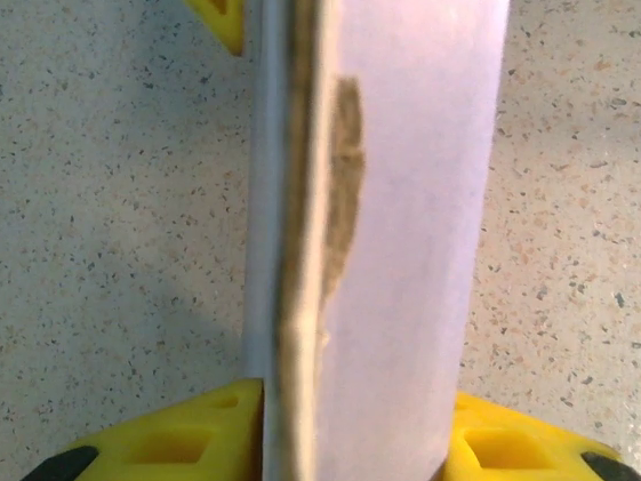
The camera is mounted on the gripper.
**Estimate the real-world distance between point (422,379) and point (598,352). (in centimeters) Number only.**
14.5

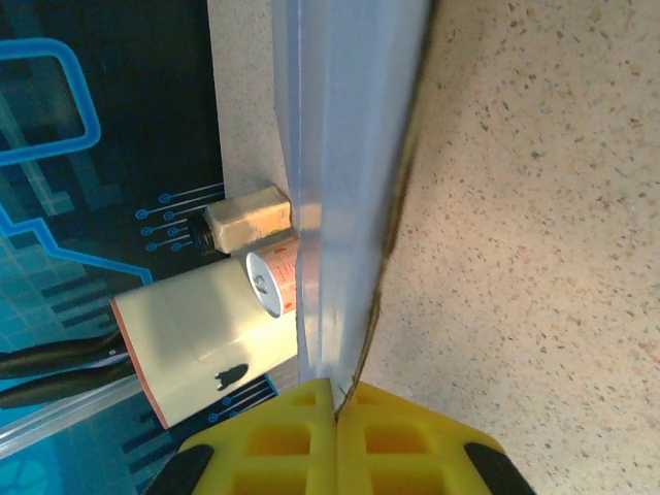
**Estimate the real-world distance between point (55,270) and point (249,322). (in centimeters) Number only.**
37.0

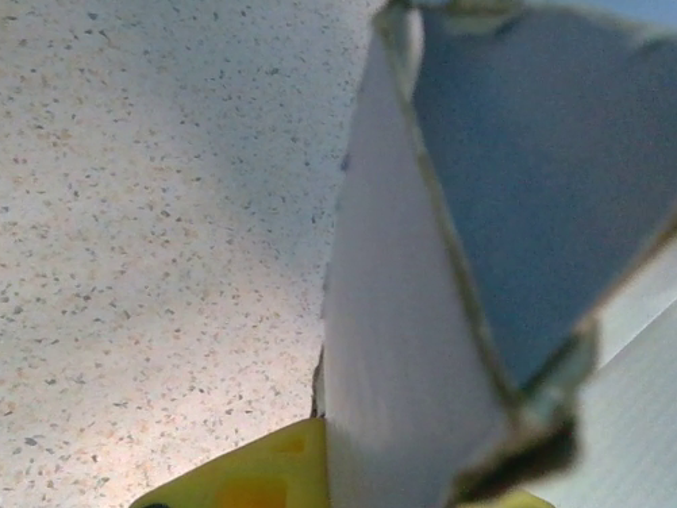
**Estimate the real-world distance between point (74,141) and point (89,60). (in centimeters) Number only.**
4.3

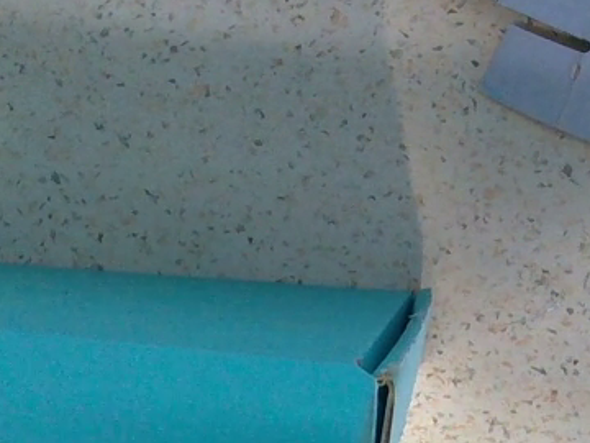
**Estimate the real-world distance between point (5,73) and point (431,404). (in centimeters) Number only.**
20.7

